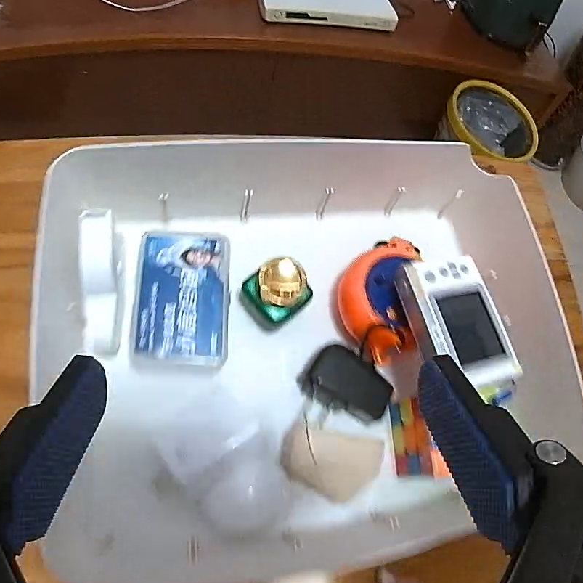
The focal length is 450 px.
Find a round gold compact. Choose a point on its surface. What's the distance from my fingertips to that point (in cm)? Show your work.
Where the fingertips would meet: pixel (257, 357), depth ≈ 13.1 cm
Round gold compact: pixel (282, 282), depth ≈ 26.5 cm
Ahead = object depth − fingertip depth = 26.5 − 13.1 = 13.4 cm
Right of the fingertips ≈ 1.5 cm
Down from the fingertips ≈ -1.1 cm
Distance = √(ahead² + right² + down²) = √(13.4² + 1.5² + (-1.1)²) = 13.5 cm
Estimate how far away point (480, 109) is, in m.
0.984
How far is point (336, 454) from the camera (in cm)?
23.9
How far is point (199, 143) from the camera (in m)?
0.255
